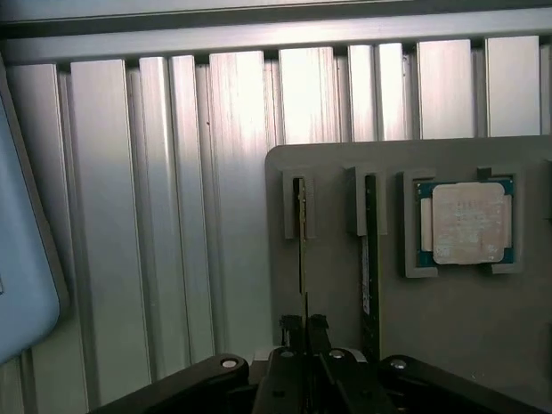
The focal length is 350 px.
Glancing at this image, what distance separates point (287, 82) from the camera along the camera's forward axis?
0.202m

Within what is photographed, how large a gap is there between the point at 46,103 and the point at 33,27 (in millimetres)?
44

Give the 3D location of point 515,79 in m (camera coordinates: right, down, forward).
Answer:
(0.139, -0.074, 0.202)

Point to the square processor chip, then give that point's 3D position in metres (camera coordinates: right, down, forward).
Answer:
(464, 223), at (0.101, 0.009, 0.186)

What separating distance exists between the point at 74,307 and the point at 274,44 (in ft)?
0.633

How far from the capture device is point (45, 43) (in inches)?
7.87

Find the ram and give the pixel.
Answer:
(303,252)

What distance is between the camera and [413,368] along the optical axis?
95 millimetres

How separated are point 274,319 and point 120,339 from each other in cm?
9.2

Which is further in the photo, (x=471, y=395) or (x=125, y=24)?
(x=125, y=24)

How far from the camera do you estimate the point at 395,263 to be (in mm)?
199

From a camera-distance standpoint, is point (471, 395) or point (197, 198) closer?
point (471, 395)

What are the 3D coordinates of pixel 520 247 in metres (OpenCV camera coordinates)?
(0.133, 0.022, 0.188)

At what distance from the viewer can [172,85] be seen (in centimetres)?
20.2

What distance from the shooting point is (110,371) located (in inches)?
8.13

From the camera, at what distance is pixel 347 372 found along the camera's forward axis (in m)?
0.093

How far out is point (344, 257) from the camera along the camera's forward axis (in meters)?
0.200

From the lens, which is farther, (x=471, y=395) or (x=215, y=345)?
(x=215, y=345)

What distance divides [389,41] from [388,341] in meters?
0.174
